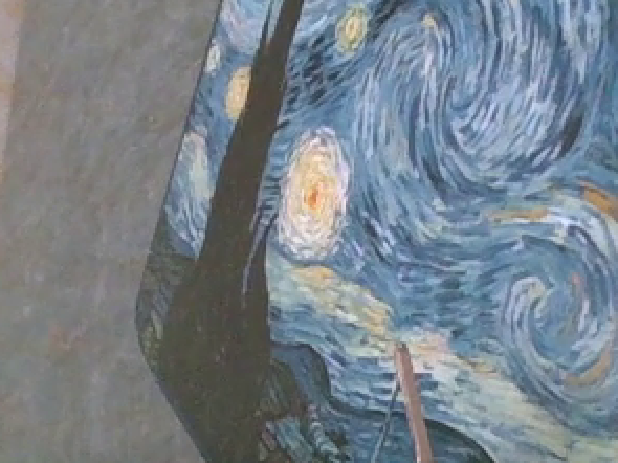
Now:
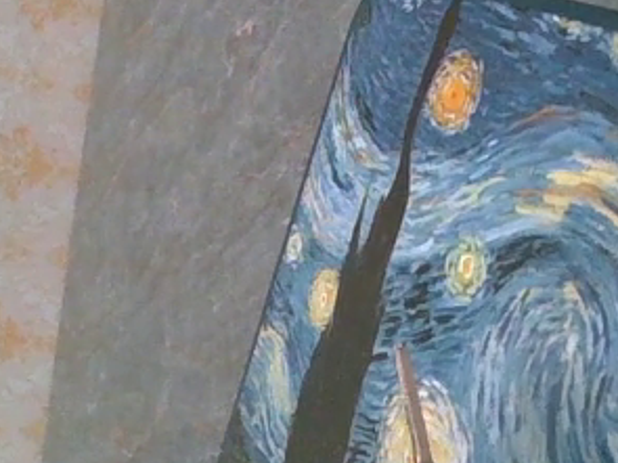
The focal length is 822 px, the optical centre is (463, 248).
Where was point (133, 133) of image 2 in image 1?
[67, 39]
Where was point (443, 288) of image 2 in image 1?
[333, 51]
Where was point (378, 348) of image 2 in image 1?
[281, 118]
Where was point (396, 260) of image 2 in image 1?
[297, 41]
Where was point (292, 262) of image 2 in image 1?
[211, 71]
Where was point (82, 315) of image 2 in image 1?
[17, 223]
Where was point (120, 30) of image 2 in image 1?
out of view
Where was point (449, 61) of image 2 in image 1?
out of view
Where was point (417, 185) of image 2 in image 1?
out of view
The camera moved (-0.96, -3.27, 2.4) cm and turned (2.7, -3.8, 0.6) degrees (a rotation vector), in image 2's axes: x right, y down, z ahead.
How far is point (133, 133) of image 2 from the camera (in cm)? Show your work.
Match in image 1: (67, 39)
Lens distortion: small
Without the rotation = (67, 39) rotated by (-2.7, 3.8, -0.6) degrees = (134, 89)
Disparity in y = 89 - 133 = -44 px
Pixels from centre = 89 - 248 = -159 px
Depth = (focal length * move down - pixels from centre * move ahead) / disparity = (822 * (-3.27) - (-159) * 2.4) / (-44) = (-2687.94 - (-381.6)) / (-44) = -2306.34 / (-44) = 52.4 cm
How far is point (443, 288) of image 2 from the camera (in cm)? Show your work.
Match in image 1: (333, 51)
Lens distortion: small
Without the rotation = (333, 51) rotated by (-2.7, 3.8, -0.6) degrees = (388, 94)
Disparity in y = 94 - 288 = -194 px
Pixels from centre = 94 - 248 = -154 px
Depth = (focal length * move down - pixels from centre * move ahead) / disparity = (822 * (-3.27) - (-154) * 2.4) / (-194) = (-2687.94 - (-369.6)) / (-194) = -2318.34 / (-194) = 12.0 cm
